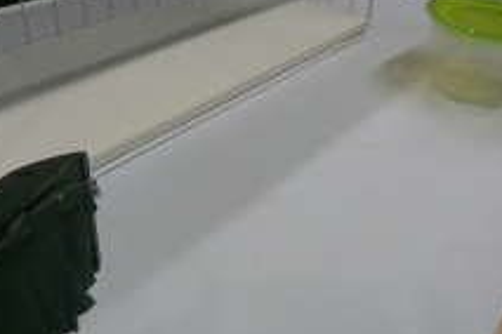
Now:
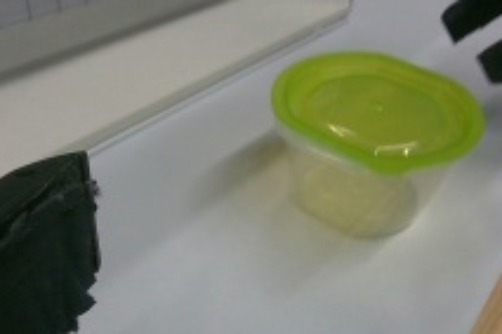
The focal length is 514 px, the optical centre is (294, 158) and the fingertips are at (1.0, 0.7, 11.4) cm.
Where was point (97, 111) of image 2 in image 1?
[122, 123]
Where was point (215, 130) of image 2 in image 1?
[237, 142]
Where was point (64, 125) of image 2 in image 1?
[90, 137]
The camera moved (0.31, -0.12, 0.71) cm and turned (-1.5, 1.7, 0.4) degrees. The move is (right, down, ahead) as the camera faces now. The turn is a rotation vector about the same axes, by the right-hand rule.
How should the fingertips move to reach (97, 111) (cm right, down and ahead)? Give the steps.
Same point in image 1: (122, 123)
Lens distortion: small
Without the rotation = (122, 123) rotated by (1.5, -1.7, -0.4) degrees = (104, 110)
Disparity in x = 104 - 97 = 7 px, too small to triangulate
Depth ≈ 31.1 cm
Right of the camera = (x - centre x) · depth / focal length = (97 - 294) · 31.1 / 514 = -11.9 cm
Down from the camera = (y - centre y) · depth / focal length = (111 - 158) · 31.1 / 514 = -2.8 cm
Offset = (right, down, depth) - fingertips = (-11.9, -2.8, 31.1) - (1.0, 0.7, 11.4) = (-12.9, -3.5, 19.7) cm
Would closing now pinch that exact spot? no
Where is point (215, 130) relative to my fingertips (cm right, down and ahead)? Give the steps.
Same point in image 1: (237, 142)
Lens distortion: small
Without the rotation = (237, 142) rotated by (1.5, -1.7, -0.4) degrees = (221, 129)
Disparity in x = 221 - 215 = 6 px, too small to triangulate
Depth ≈ 33.0 cm
Right of the camera = (x - centre x) · depth / focal length = (215 - 294) · 33.0 / 514 = -5.1 cm
Down from the camera = (y - centre y) · depth / focal length = (130 - 158) · 33.0 / 514 = -1.8 cm
Offset = (right, down, depth) - fingertips = (-5.1, -1.8, 33.0) - (1.0, 0.7, 11.4) = (-6.1, -2.5, 21.6) cm
Would closing now pinch that exact spot? no
